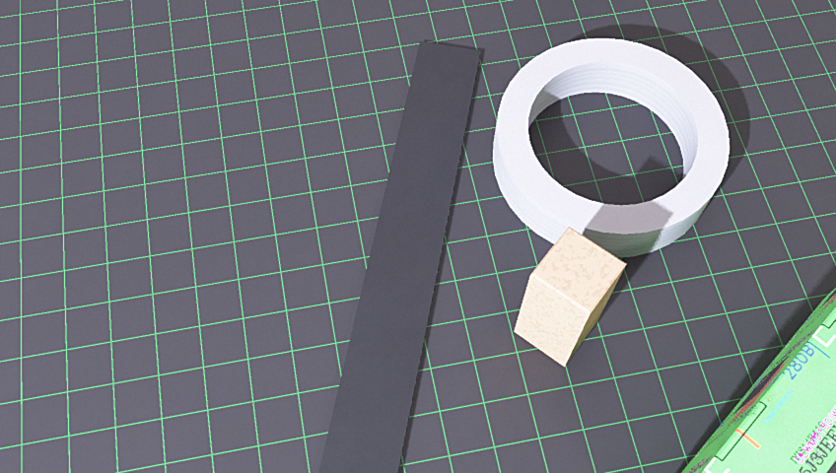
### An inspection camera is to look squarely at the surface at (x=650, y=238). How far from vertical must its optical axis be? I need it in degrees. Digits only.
90

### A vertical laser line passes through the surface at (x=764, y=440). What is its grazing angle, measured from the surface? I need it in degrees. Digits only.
90

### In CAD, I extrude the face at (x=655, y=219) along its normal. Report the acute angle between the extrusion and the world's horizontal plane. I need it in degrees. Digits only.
90

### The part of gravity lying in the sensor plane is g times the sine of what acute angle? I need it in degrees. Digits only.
26

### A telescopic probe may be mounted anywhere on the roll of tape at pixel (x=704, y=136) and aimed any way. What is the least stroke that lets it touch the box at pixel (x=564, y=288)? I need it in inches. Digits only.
0.9

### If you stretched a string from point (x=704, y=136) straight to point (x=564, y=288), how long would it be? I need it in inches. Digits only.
4.8

